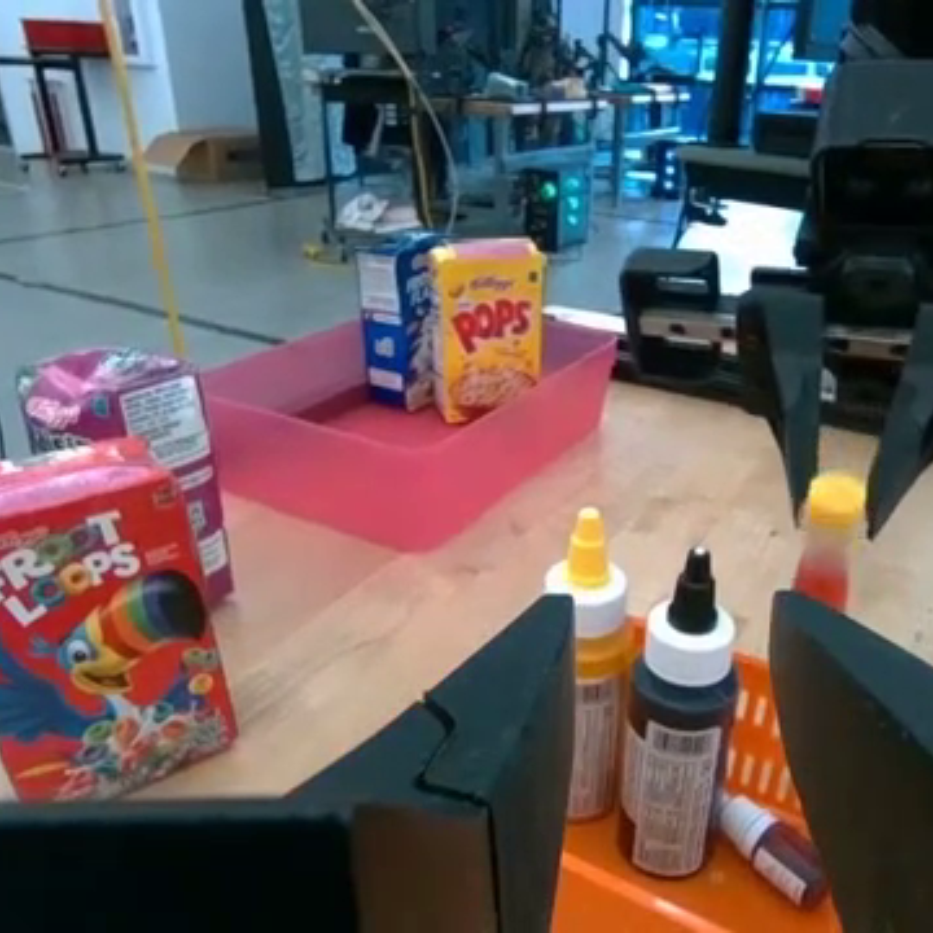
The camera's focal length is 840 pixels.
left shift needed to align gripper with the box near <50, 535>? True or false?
True

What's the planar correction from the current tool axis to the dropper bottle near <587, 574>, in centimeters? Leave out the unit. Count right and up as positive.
-1, -7

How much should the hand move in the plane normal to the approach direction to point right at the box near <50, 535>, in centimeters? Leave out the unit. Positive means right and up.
-18, -5

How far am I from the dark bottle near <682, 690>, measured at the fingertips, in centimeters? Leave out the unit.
15

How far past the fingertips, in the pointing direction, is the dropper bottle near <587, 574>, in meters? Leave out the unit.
0.15

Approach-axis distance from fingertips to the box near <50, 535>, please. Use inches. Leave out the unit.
6

